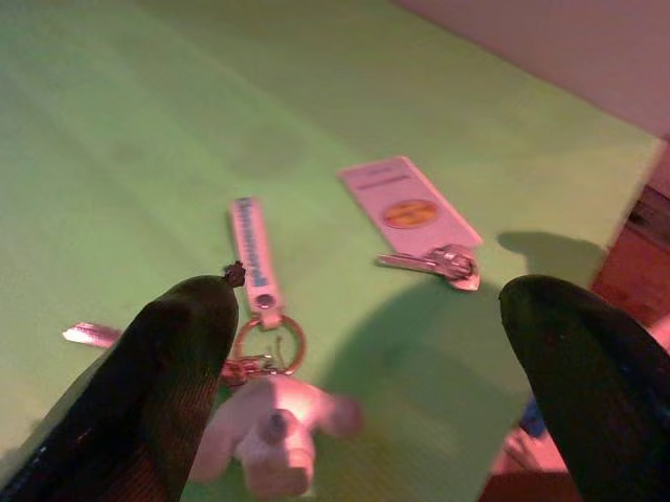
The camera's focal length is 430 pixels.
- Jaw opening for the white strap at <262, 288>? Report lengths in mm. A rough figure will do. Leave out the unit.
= 13
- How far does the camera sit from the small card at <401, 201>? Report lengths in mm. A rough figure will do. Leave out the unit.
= 263
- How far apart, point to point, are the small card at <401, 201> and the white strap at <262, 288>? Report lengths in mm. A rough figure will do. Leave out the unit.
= 110
